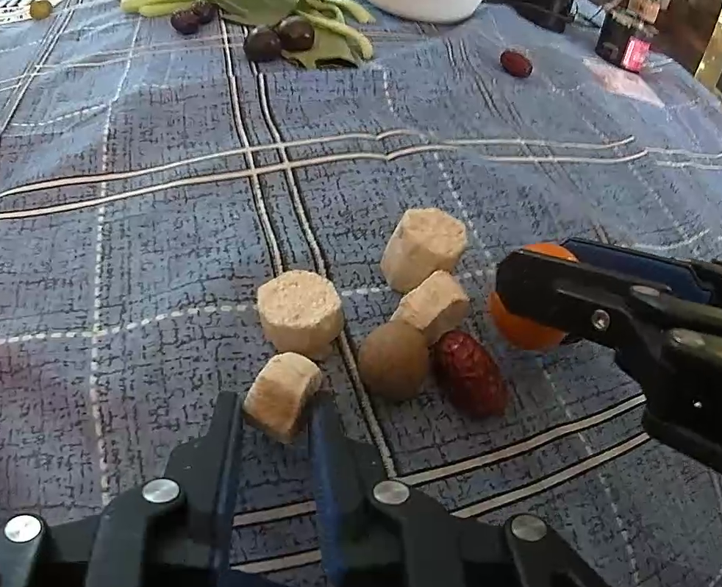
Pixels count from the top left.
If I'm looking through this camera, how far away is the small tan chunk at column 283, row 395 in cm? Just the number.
11.3
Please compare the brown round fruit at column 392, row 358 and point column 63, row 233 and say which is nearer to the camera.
brown round fruit at column 392, row 358
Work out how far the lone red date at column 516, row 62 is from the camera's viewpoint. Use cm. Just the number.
29.4
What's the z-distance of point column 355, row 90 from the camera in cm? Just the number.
24.0
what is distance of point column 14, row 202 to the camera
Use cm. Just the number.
16.0
